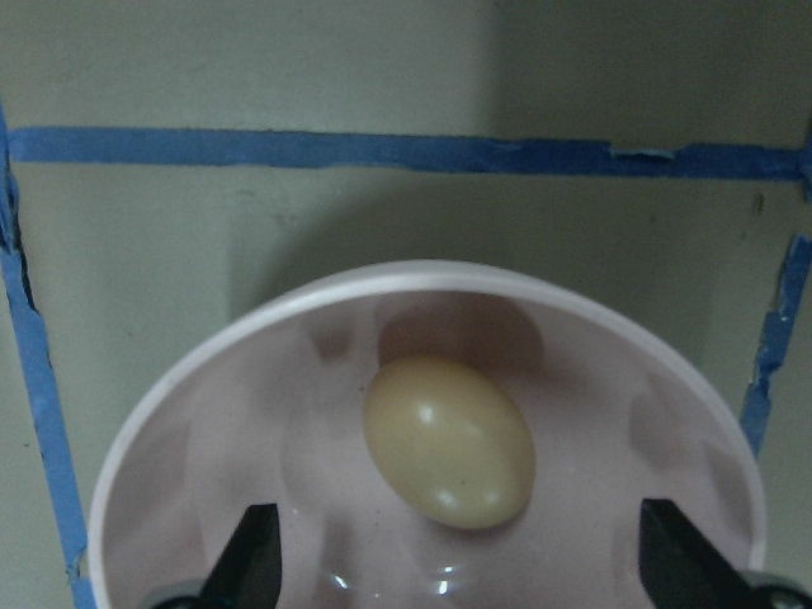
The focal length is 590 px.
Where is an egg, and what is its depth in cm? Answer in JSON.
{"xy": [449, 440], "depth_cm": 15.7}
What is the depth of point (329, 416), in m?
0.19
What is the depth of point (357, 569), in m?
0.20
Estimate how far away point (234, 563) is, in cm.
11.8
